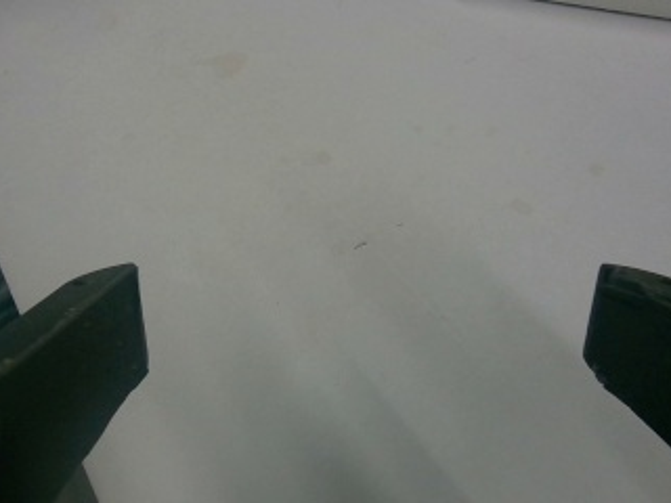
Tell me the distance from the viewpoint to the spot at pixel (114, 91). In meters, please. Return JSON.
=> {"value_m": 0.238}
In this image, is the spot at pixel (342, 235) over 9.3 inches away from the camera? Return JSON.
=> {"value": false}
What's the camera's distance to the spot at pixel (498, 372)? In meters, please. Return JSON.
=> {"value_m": 0.154}
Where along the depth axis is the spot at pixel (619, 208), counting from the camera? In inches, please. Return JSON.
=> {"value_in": 7.5}
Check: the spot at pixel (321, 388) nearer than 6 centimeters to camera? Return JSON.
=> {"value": false}
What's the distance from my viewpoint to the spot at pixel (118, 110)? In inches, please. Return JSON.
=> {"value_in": 9.0}
